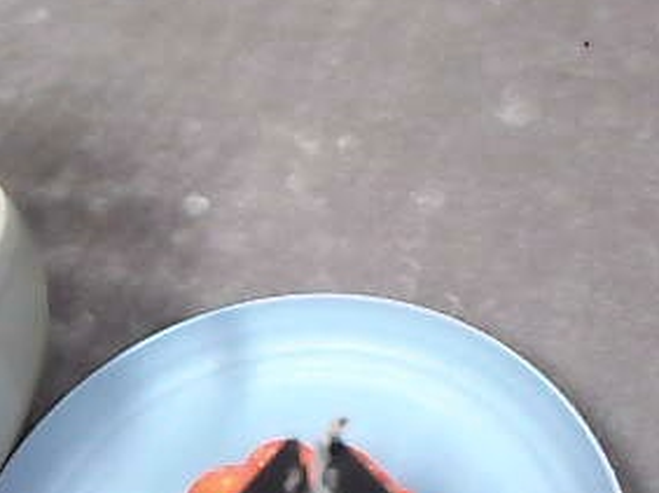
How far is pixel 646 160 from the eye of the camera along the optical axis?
1.410 feet

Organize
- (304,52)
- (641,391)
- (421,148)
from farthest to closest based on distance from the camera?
(304,52), (421,148), (641,391)

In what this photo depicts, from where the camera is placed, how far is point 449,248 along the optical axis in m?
0.414

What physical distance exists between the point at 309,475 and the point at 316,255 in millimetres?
307

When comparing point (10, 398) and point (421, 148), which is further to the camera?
point (421, 148)

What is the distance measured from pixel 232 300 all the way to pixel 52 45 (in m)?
0.220

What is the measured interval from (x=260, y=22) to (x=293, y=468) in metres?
0.448

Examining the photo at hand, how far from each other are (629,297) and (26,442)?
0.712 feet

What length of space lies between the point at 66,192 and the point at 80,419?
0.144 meters

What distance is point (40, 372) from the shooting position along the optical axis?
400 mm

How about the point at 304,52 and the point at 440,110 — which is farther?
the point at 304,52

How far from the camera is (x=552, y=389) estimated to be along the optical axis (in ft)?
1.082

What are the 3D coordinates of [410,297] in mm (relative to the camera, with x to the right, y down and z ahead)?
(31, 20, 400)

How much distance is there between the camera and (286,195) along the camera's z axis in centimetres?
44.9

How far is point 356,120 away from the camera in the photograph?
0.476m

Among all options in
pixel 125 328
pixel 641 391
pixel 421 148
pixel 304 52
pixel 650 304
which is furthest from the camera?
pixel 304 52

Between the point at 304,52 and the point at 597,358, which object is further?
the point at 304,52

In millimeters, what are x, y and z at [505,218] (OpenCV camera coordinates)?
(70, -11, 420)

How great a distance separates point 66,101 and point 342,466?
434 millimetres

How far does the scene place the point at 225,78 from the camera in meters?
0.514

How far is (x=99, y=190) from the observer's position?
0.469 m

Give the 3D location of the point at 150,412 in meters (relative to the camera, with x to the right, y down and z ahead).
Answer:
(-0.063, 0.058, 0.367)

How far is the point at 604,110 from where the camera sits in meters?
0.454
